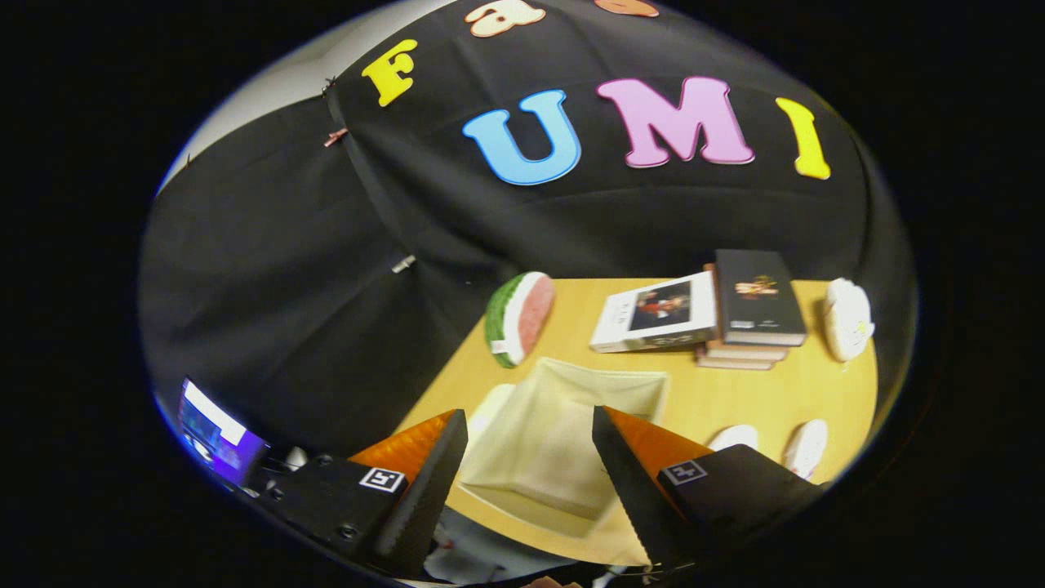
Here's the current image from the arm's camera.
Q1. With respect to the white-covered book, where is the cream fabric storage box at <608, 377> in depth from the camera: closer or farther?
A1. Closer.

Q2. Is the watermelon-slice toy under 7 cm across? Answer yes or no.
A2. No.

Q3. What camera-frame translation would place the cream fabric storage box at <608, 377> exactly where the watermelon-slice toy at <519, 318> is (left/right, up/down, forward/back)? No need to be exact.
A3. Left 13 cm, then up 8 cm, then forward 26 cm.

